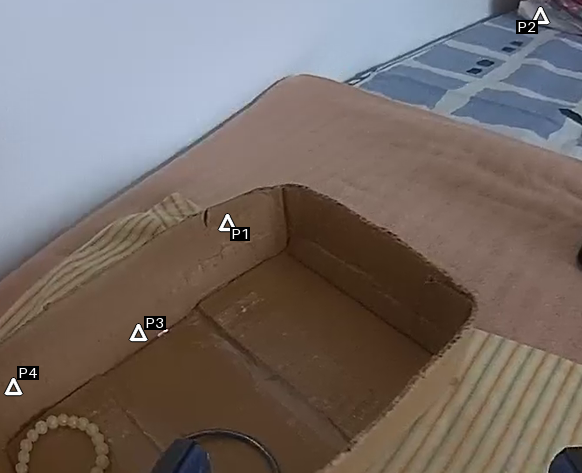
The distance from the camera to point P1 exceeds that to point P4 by 7.5 cm.
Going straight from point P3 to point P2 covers 102.6 cm.
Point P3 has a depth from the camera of 33.1 cm.
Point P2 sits 96.8 cm from the camera.
